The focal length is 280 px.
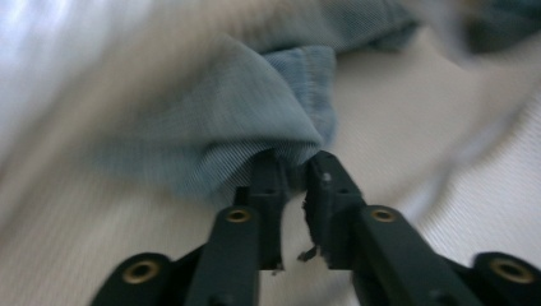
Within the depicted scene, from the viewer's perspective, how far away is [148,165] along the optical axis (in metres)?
0.110

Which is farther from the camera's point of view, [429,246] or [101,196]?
[101,196]

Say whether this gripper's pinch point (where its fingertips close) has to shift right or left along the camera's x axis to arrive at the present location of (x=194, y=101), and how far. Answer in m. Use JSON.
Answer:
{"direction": "left", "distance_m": 0.037}

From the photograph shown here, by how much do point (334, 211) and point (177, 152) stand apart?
6.2 centimetres

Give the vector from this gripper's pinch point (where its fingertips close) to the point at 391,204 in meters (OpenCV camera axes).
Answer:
(0.049, 0.018, 0.022)

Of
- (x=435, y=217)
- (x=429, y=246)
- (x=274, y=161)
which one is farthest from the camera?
(x=435, y=217)

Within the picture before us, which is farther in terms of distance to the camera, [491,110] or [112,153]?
[491,110]

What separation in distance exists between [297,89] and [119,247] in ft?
0.309

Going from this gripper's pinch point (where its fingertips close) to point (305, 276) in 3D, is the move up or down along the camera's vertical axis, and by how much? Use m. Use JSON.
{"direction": "down", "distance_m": 0.039}

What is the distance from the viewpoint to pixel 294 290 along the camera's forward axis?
0.105 m

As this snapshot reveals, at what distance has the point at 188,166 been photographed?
0.104 meters

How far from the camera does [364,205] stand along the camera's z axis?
0.246ft

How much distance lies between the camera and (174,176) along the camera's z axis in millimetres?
106

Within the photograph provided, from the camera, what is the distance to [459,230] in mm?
131

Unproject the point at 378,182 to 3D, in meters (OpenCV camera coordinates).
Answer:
(0.055, 0.015, 0.142)

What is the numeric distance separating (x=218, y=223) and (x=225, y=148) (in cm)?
3.4

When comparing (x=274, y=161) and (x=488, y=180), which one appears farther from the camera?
(x=488, y=180)

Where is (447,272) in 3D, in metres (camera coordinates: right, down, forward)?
(0.033, 0.022, 0.051)

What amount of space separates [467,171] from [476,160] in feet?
0.036

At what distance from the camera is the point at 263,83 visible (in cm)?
9.5

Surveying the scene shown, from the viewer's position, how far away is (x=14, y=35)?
0.616 feet

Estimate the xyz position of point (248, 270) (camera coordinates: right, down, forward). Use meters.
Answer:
(-0.004, 0.023, 0.053)

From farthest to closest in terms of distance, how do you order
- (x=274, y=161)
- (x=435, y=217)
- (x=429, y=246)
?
(x=435, y=217) > (x=274, y=161) > (x=429, y=246)

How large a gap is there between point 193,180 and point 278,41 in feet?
0.280

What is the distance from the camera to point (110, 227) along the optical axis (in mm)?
109

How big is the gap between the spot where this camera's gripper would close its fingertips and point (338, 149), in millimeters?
47

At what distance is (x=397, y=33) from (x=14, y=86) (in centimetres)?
23.8
